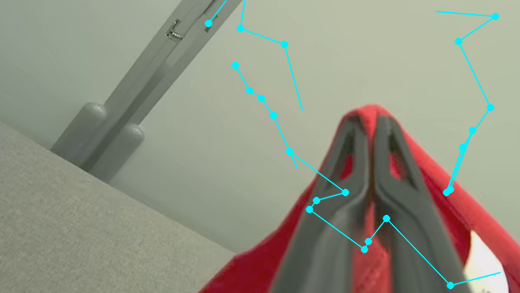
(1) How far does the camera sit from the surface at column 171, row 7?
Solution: approx. 61.7 centimetres
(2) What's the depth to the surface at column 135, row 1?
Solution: approx. 61.7 centimetres
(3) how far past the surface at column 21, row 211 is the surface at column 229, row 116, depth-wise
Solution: approx. 32.6 centimetres
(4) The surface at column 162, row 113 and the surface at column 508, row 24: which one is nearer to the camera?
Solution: the surface at column 508, row 24
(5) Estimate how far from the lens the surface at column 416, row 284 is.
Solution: approx. 6.3 centimetres
